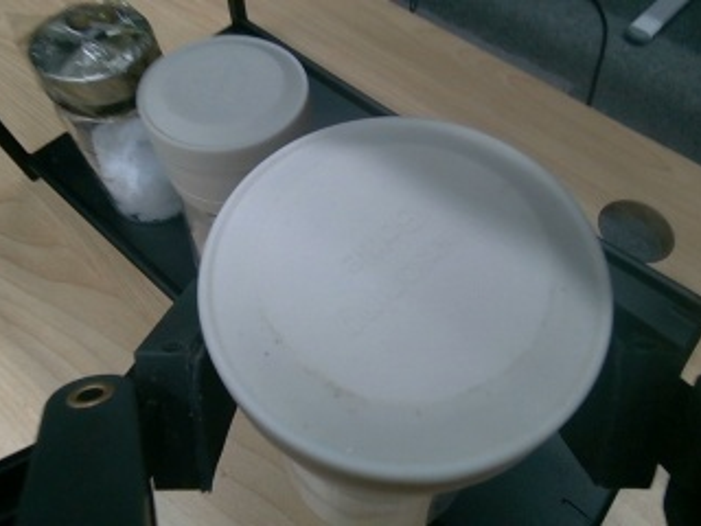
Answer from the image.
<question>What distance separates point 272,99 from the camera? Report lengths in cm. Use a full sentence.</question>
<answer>The distance between the lens and point 272,99 is 16.5 cm.</answer>
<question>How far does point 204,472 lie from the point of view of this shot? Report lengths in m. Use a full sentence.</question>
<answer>The camera sees point 204,472 at a depth of 0.074 m.</answer>
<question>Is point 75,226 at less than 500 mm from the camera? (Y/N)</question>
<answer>Y</answer>
